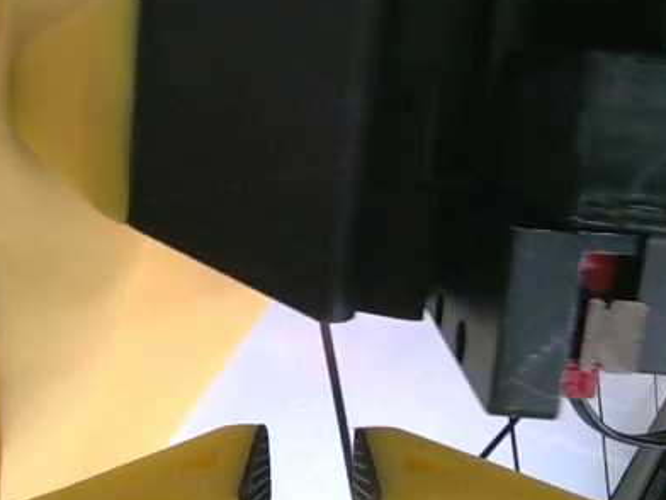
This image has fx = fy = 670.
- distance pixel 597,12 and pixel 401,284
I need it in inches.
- 1.8 inches
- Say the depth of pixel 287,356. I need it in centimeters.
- 17.8 centimeters
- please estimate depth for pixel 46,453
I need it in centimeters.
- 12.7 centimeters
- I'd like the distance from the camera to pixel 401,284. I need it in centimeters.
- 10.0 centimeters
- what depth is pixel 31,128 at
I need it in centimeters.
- 11.2 centimeters
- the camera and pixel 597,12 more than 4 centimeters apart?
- yes
